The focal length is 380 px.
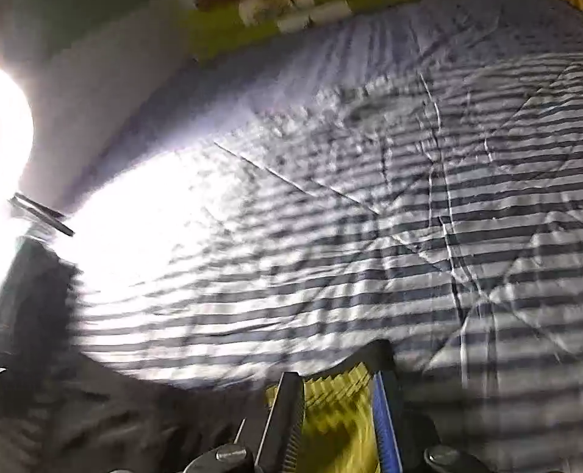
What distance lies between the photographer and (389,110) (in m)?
0.41

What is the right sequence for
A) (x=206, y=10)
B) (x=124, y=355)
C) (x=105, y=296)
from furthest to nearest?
(x=206, y=10)
(x=105, y=296)
(x=124, y=355)

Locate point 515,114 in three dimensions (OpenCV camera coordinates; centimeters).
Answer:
(21.3, -12.7, 31.0)

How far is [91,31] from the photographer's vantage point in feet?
3.30

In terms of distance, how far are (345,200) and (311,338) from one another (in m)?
0.13

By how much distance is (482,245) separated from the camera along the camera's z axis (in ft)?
0.76

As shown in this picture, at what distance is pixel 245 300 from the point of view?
0.30 metres

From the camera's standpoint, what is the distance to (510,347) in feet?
0.58

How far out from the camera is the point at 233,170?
0.47 metres

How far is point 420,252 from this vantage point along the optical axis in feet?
0.83

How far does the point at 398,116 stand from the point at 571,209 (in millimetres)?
220

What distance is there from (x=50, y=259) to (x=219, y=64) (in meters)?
0.82

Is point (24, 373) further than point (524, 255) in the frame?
Yes

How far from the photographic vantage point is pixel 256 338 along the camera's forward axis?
268mm

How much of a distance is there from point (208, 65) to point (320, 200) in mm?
1000

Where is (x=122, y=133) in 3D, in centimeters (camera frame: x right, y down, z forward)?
(-50.4, -31.4, 102.0)

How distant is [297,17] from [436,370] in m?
1.12

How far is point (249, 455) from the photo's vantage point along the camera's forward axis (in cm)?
7.5

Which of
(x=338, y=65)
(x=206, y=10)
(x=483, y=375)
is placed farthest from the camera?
(x=206, y=10)

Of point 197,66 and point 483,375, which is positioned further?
point 197,66

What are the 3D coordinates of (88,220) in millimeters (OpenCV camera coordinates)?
(-389, -41, 648)

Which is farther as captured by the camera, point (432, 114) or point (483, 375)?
point (432, 114)

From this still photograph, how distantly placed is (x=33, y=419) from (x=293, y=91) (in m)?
0.60
